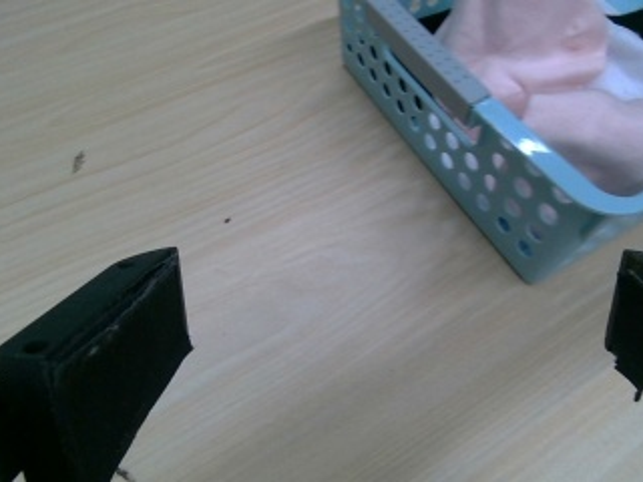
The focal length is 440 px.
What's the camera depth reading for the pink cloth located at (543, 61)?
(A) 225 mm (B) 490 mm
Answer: A
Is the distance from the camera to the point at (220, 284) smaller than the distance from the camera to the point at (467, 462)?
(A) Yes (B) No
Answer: B
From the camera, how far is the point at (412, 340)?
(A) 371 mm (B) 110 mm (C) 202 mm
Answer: C
